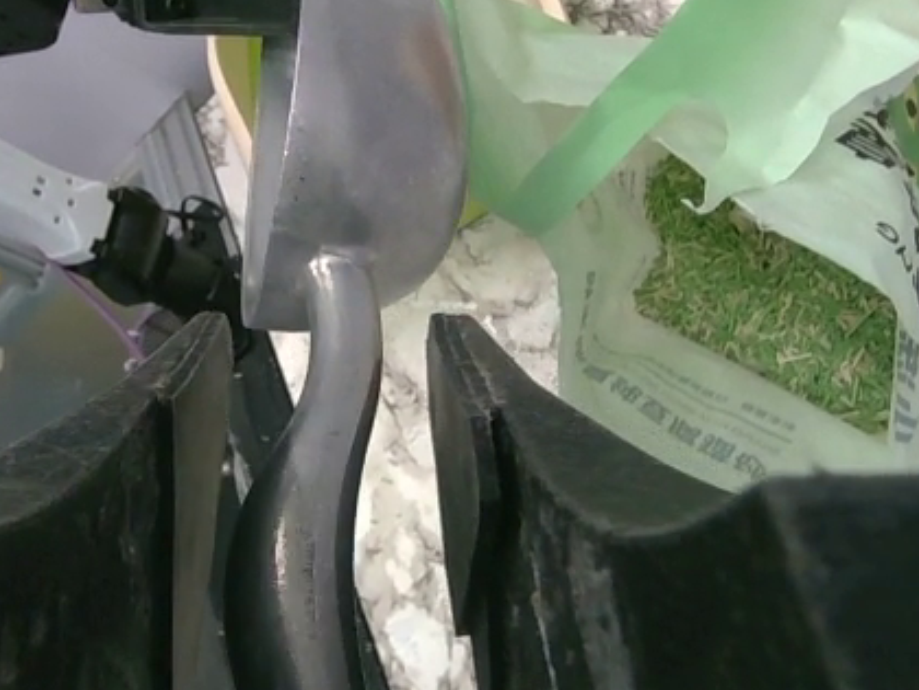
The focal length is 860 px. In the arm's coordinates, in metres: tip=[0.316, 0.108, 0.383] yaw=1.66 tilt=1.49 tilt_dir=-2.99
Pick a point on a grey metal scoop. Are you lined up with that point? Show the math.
Grey metal scoop: pixel (357, 185)
Where the gripper would land if lowered vertically: (333, 330)
Gap right in the picture ≈ 0.007 m
Gap up in the picture ≈ 0.026 m
Picture right, in the arm's axes = (cos(yaw), sin(yaw)) = (cos(1.66), sin(1.66)) = (-0.089, 0.996)
Picture up, in the arm's axes = (-sin(yaw), cos(yaw)) = (-0.996, -0.089)
Move = gap right × picture right + gap up × picture up = 0.007 × (-0.089, 0.996) + 0.026 × (-0.996, -0.089) = (-0.027, 0.005) m
Target = tip + move = (0.316, 0.108) + (-0.027, 0.005) = (0.289, 0.113) m
Distance to move = √((-0.027)² + 0.005²) = 0.027 m
Lined up (within 0.02 m)? 0.027 ≥ 0.02, so no
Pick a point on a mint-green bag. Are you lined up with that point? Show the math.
Mint-green bag: pixel (782, 86)
Where the gripper would land if lowered vertically: (333, 330)
Gap right in the picture ≈ 0.067 m
Gap up in the picture ≈ 0.114 m
Picture right, in the arm's axes = (cos(yaw), sin(yaw)) = (cos(1.66), sin(1.66)) = (-0.089, 0.996)
Picture up, in the arm's axes = (-sin(yaw), cos(yaw)) = (-0.996, -0.089)
Move = gap right × picture right + gap up × picture up = 0.067 × (-0.089, 0.996) + 0.114 × (-0.996, -0.089) = (-0.120, 0.057) m
Target = tip + move = (0.316, 0.108) + (-0.120, 0.057) = (0.196, 0.165) m
Distance to move = √((-0.120)² + 0.057²) = 0.133 m
Lined up (within 0.02 m)? 0.133 ≥ 0.02, so no
